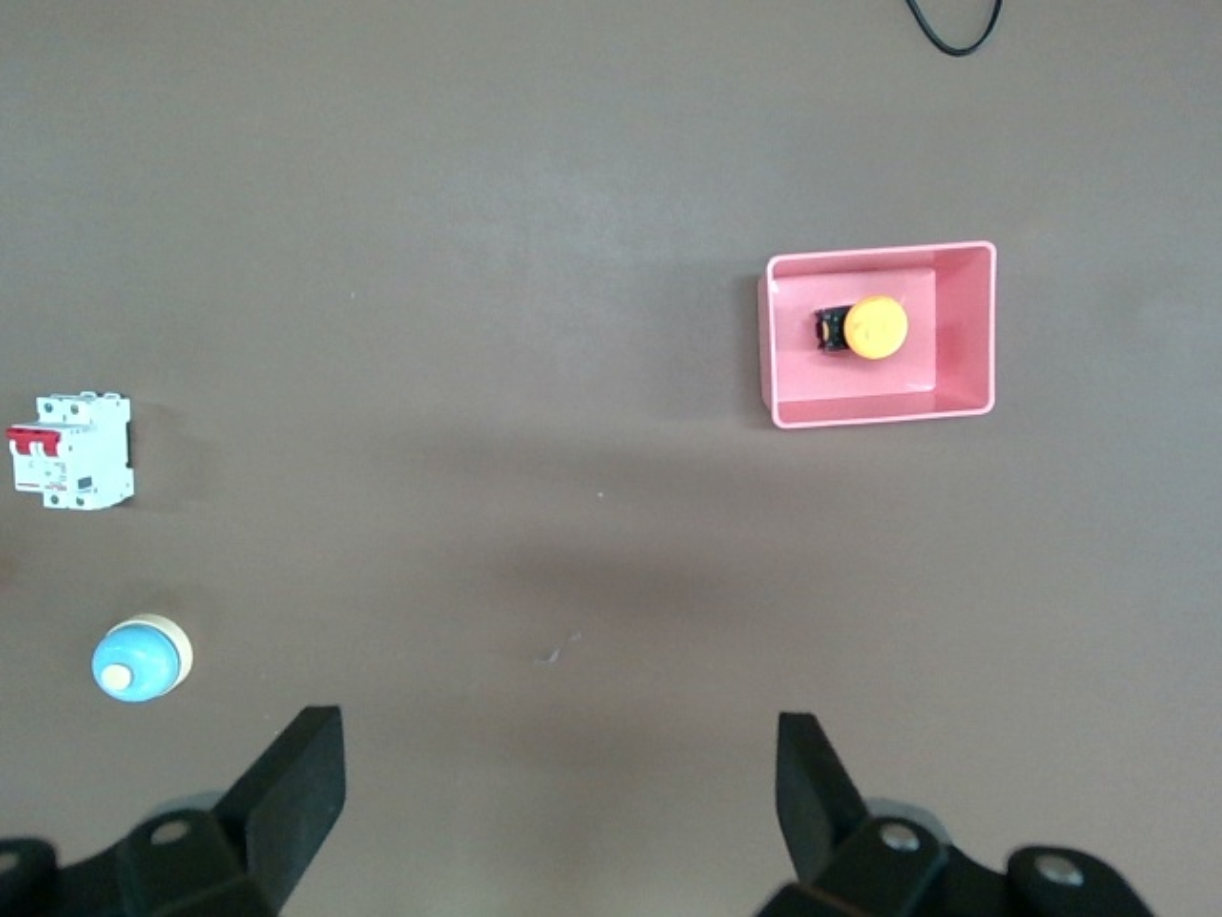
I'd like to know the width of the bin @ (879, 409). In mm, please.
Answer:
about 151 mm
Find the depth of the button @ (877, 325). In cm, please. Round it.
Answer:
about 45 cm
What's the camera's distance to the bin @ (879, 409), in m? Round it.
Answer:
about 0.50 m
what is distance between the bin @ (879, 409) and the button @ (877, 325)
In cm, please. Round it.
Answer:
about 7 cm
